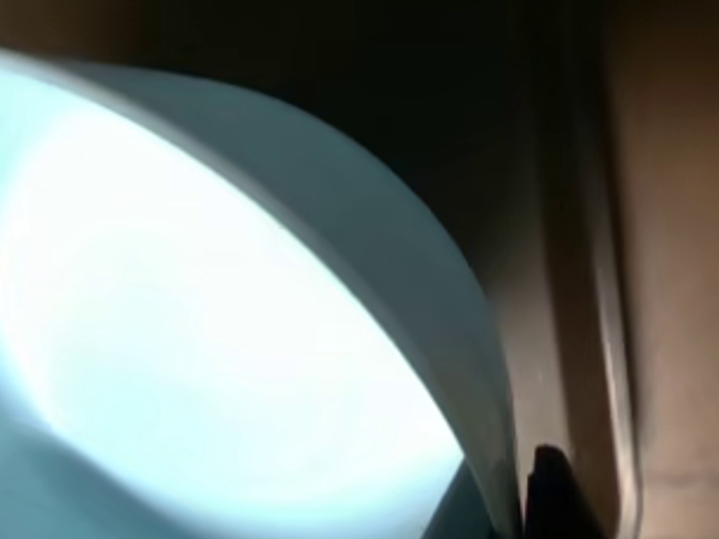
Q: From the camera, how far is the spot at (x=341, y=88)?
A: The spot at (x=341, y=88) sits about 0.165 m away.
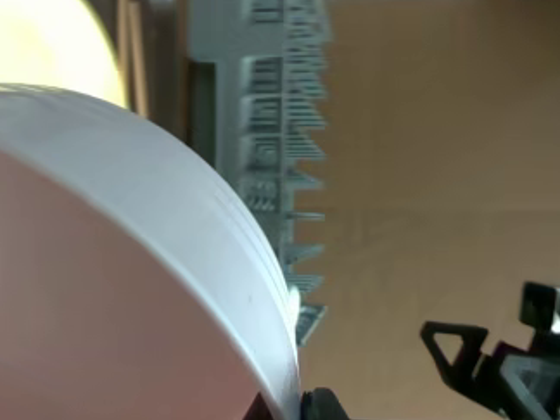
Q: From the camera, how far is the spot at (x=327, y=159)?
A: The spot at (x=327, y=159) sits about 1.074 m away.
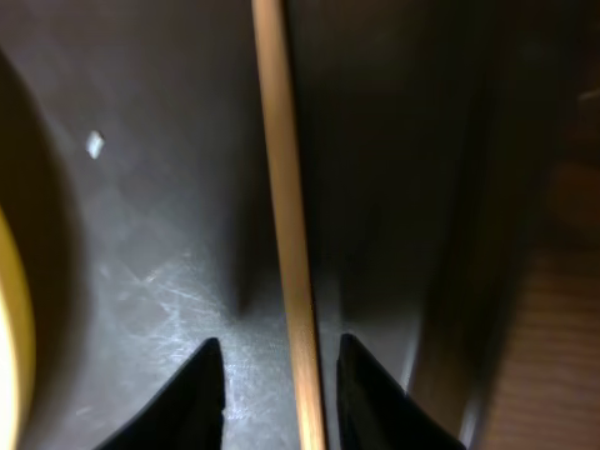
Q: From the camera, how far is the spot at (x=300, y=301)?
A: The spot at (x=300, y=301) sits about 0.104 m away.
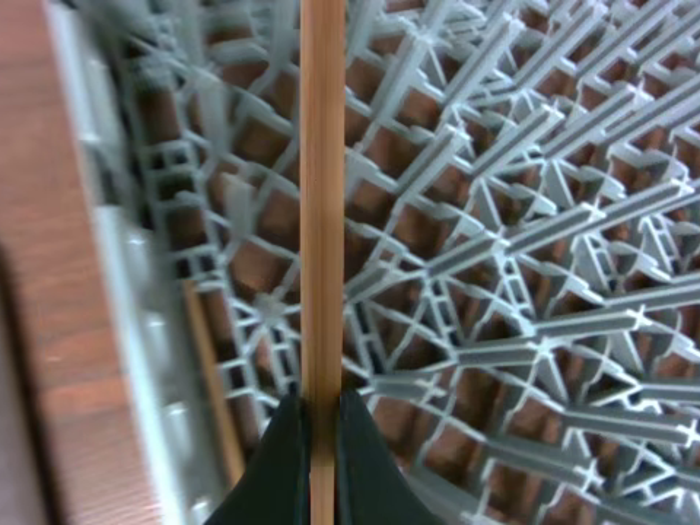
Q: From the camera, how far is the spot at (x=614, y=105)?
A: The spot at (x=614, y=105) sits about 0.294 m away.
